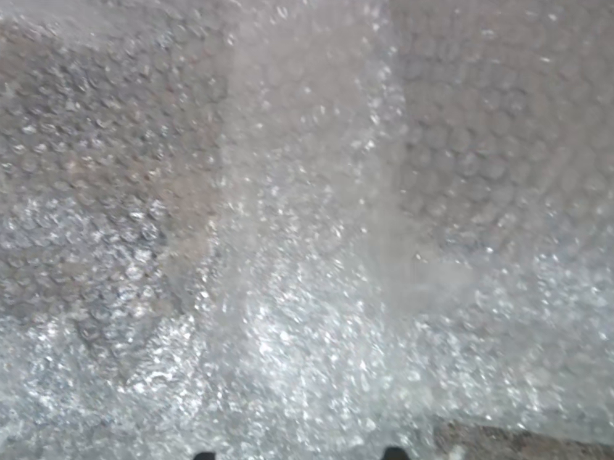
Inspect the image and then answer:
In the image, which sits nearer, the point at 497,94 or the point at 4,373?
the point at 497,94

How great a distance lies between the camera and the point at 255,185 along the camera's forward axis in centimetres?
20.7

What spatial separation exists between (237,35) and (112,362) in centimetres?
17.1

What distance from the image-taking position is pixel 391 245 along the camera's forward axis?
0.200 metres

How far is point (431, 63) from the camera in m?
0.194

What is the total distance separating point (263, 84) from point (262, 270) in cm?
8.6

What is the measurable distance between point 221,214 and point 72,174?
0.083 metres

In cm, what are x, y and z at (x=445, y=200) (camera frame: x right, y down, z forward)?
(6.4, -1.3, 19.5)

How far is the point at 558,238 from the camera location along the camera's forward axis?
0.191m

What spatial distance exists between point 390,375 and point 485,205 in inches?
3.48

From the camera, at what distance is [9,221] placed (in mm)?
221

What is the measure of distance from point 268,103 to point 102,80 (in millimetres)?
89

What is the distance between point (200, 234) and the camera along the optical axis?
0.212 m

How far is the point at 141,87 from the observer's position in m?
0.211

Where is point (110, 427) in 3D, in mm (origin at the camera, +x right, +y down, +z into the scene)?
(-107, 100, 221)

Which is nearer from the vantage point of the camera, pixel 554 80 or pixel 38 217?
pixel 554 80

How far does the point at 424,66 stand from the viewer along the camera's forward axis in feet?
0.638

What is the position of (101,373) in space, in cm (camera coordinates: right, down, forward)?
(-11.1, 7.2, 22.0)

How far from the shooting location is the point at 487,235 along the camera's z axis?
194 mm

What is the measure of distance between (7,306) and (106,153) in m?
0.097
